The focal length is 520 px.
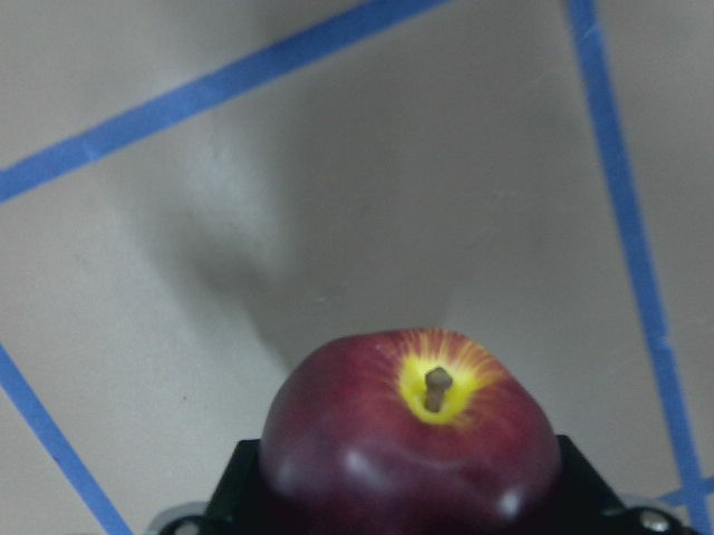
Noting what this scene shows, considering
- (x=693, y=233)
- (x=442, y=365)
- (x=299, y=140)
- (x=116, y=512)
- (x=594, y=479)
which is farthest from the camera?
(x=116, y=512)

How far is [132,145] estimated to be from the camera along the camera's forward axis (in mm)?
169

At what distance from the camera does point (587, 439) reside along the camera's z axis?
221mm

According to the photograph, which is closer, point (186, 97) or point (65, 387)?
point (186, 97)

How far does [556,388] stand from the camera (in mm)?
211

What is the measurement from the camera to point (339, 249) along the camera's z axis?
18.6cm

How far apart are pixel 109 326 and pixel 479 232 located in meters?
0.138

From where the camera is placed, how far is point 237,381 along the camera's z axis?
7.86 inches

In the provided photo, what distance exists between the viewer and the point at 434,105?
0.170 meters

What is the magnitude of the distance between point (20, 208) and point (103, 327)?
1.92 inches

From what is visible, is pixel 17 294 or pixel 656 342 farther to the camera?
pixel 656 342

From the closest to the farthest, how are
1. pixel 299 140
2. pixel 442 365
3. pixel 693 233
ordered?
pixel 442 365 → pixel 299 140 → pixel 693 233

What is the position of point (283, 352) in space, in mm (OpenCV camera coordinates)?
(-31, 33, 198)

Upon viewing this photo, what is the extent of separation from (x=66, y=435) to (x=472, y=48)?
207 mm

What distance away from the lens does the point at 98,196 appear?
174 millimetres

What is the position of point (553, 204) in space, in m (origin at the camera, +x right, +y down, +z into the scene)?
(0.066, -0.022, 0.184)

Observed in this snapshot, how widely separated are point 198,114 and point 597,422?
19.6cm

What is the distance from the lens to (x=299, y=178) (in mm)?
176

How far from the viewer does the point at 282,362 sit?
200 mm

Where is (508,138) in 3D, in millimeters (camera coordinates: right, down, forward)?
(48, -43, 176)

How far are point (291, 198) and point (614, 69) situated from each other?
0.115 meters

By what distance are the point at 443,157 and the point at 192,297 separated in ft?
0.331
